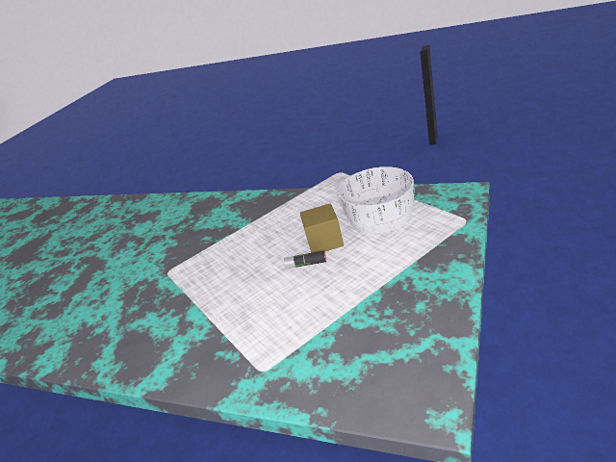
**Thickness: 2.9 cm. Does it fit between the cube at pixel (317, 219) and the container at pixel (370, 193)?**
No

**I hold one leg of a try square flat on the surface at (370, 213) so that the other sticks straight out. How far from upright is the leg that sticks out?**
87°

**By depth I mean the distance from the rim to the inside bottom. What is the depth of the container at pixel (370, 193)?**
5.4 cm

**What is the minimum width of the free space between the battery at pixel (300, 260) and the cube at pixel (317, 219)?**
1.0 cm

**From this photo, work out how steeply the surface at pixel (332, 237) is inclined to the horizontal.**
90°

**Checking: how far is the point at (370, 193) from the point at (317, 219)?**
15.3 cm

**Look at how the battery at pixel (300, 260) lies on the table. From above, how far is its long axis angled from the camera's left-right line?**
1°

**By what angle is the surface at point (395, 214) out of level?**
83°

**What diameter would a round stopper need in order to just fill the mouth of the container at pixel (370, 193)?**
12.0 cm

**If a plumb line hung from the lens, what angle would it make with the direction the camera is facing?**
57°

